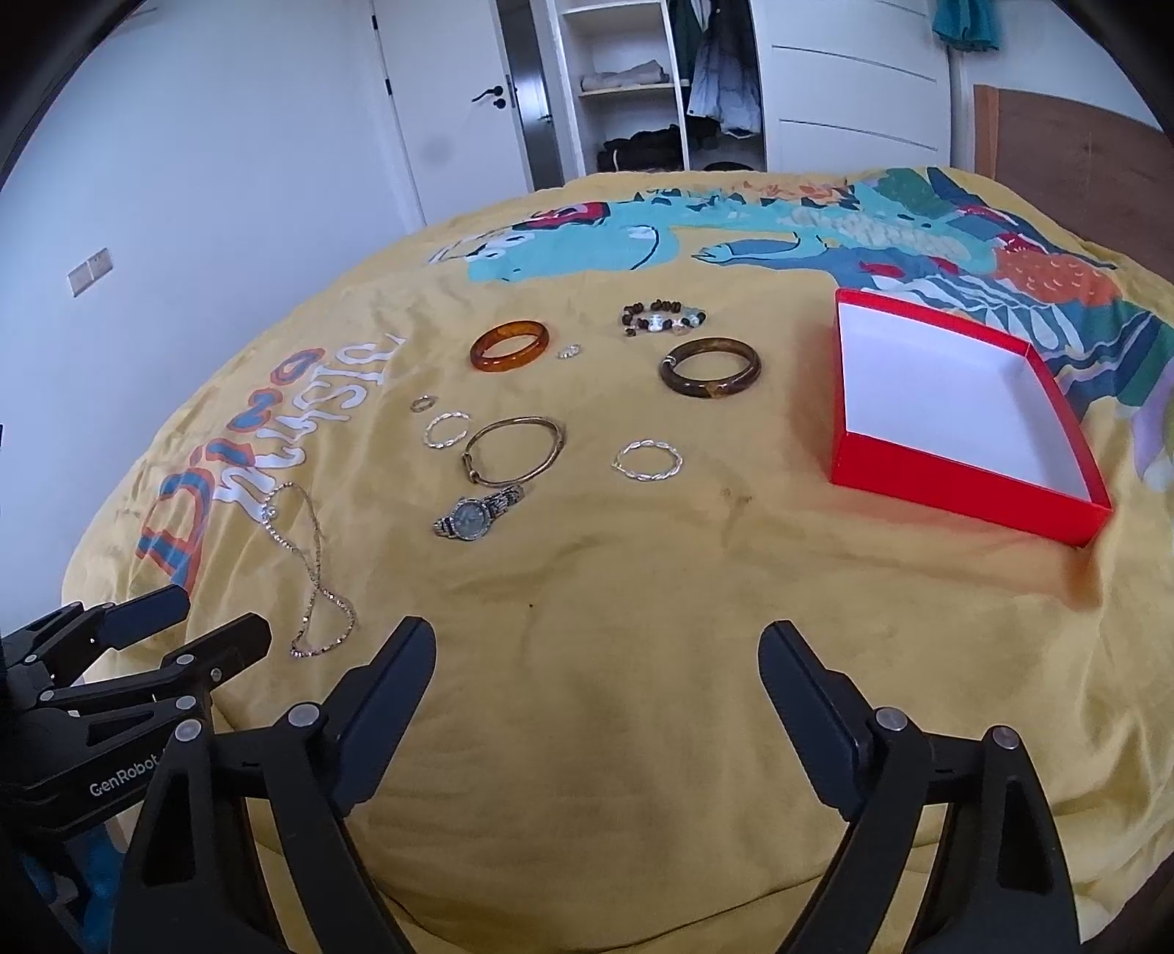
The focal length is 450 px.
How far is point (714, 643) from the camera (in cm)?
18.3
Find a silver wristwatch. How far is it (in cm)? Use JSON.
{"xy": [470, 518], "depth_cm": 25.7}
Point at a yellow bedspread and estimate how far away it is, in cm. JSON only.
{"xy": [596, 780], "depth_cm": 14.9}
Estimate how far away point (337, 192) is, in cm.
152.7
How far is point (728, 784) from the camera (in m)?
0.14
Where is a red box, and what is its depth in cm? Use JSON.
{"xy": [952, 415], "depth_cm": 25.6}
